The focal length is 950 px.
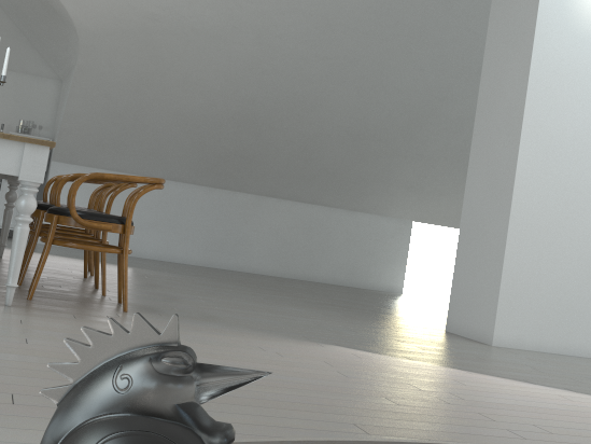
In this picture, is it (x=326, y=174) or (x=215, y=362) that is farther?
(x=326, y=174)

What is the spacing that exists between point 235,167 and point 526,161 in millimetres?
4836

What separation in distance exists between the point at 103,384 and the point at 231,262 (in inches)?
378

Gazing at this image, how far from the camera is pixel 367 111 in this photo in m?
10.1

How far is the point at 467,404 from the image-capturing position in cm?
371

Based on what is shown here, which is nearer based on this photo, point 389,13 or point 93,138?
point 389,13

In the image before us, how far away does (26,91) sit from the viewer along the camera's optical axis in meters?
11.1

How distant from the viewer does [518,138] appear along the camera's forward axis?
21.3 feet

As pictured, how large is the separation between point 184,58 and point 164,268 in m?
2.07

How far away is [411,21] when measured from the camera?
9.05 m

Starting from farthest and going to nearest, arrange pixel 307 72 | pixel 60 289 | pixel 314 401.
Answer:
pixel 307 72, pixel 60 289, pixel 314 401

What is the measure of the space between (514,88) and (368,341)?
2.26 metres

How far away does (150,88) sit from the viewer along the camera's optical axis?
9.63 meters

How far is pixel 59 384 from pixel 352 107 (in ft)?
24.4

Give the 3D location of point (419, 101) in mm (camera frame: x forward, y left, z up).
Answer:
(10015, -1312, 1271)

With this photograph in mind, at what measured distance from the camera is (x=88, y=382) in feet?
5.17

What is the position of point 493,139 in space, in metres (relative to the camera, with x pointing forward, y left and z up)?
(6.83, -1.43, 0.59)

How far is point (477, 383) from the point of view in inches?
173

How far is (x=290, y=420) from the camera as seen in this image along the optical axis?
2.88 meters

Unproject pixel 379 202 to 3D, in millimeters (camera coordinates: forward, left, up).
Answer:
(11453, -1010, 241)

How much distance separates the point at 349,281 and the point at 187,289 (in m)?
4.53

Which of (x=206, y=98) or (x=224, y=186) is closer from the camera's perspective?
(x=206, y=98)

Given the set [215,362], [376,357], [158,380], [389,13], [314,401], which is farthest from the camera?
[389,13]
